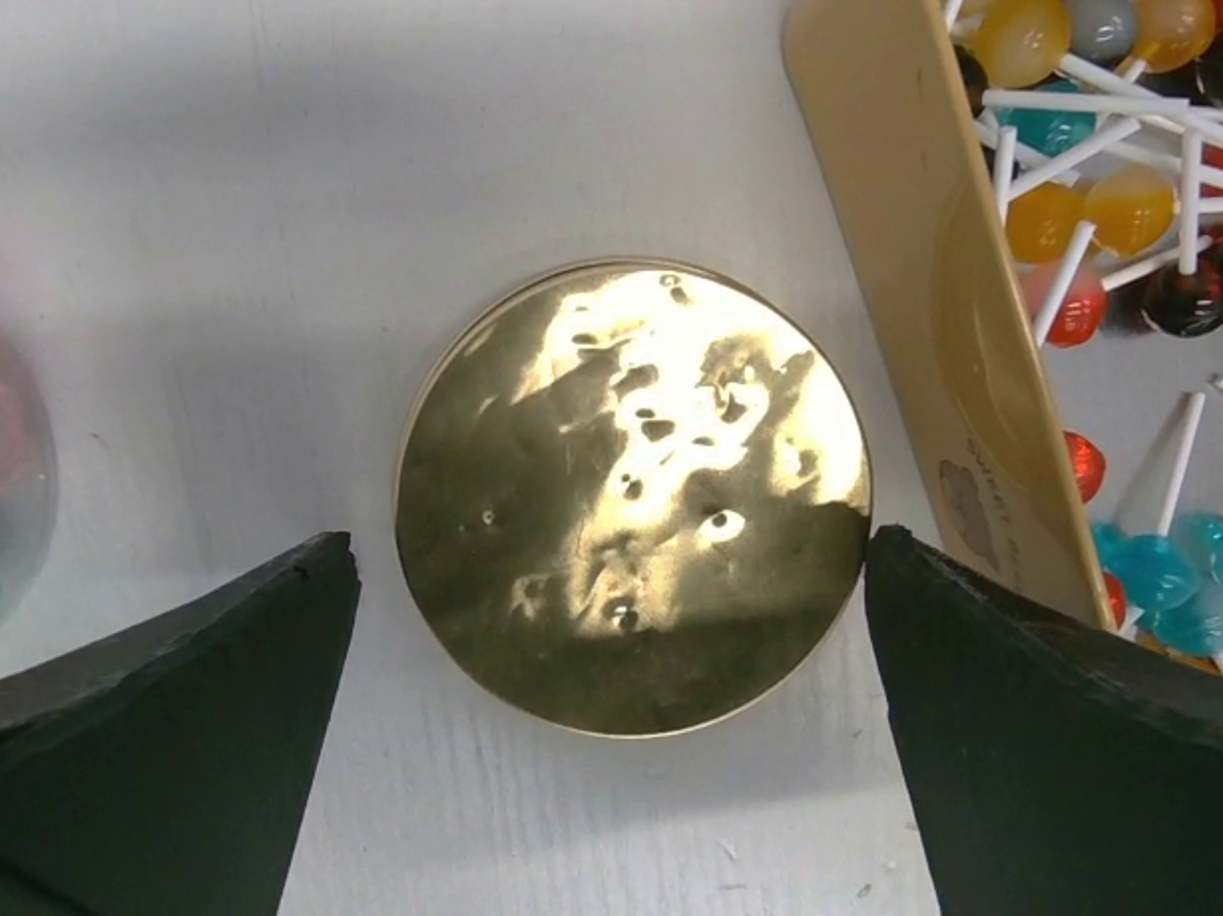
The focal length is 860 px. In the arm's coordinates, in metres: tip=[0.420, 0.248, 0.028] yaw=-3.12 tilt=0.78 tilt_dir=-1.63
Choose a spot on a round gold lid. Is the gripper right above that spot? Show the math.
Round gold lid: at (630, 522)
Where the gripper would land: (610, 548)
Error right in the image: about 0.003 m
Error up in the image: about 0.005 m
Image right, in the arm's axes = (cos(yaw), sin(yaw)) = (cos(-3.12), sin(-3.12)) = (-1.000, -0.022)
Image up, in the arm's axes = (-sin(yaw), cos(yaw)) = (0.022, -1.000)
Move = error right * image right + error up * image up = 0.003 * (-1.000, -0.022) + 0.005 * (0.022, -1.000) = (-0.003, -0.005) m
Target = tip + move = (0.420, 0.248) + (-0.003, -0.005) = (0.417, 0.243) m
Distance to move = sqrt((-0.003)^2 + (-0.005)^2) = 0.006 m
Lined up (within 0.02 m)? 0.006 < 0.02, so yes
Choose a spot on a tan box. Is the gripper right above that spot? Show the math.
Tan box: at (871, 58)
Where the gripper would land: (610, 548)
Error right in the image: about 0.036 m
Error up in the image: about 0.074 m
Image right, in the arm's axes = (cos(yaw), sin(yaw)) = (cos(-3.12), sin(-3.12)) = (-1.000, -0.022)
Image up, in the arm's axes = (-sin(yaw), cos(yaw)) = (0.022, -1.000)
Move = error right * image right + error up * image up = 0.036 * (-1.000, -0.022) + 0.074 * (0.022, -1.000) = (-0.034, -0.075) m
Target = tip + move = (0.420, 0.248) + (-0.034, -0.075) = (0.386, 0.173) m
Distance to move = sqrt((-0.034)^2 + (-0.075)^2) = 0.082 m
Lined up (within 0.02 m)? 0.082 >= 0.02, so no
